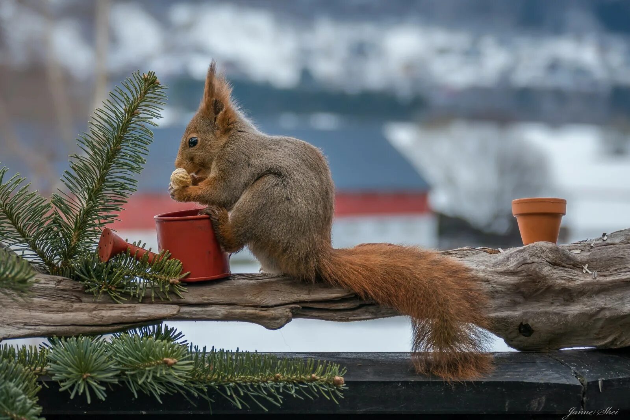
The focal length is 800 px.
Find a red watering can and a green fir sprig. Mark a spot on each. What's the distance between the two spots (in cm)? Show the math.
Red watering can: at (180, 245), depth ~ 64.0 cm
Green fir sprig: at (106, 164), depth ~ 61.4 cm
Offset across the image ~ 8.2 cm
Depth offset = 64.0 - 61.4 = 2.6 cm
Distance = sqrt(offset across the image**2 + depth offset**2) = sqrt(8.2**2 + 2.6**2) = 8.6 cm
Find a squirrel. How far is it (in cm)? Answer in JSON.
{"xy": [300, 233], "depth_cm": 66.7}
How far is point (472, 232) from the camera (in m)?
0.992
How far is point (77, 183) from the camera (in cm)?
61.8
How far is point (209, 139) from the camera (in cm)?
73.1
